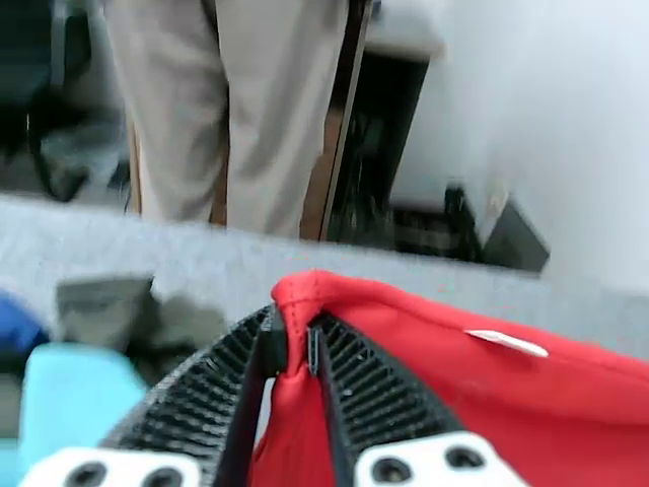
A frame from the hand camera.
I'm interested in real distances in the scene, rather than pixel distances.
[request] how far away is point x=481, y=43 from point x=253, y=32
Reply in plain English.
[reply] It comes to 708 mm.
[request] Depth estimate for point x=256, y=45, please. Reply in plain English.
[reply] Looks like 661 mm.
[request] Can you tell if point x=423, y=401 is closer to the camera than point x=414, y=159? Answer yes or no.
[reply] Yes.
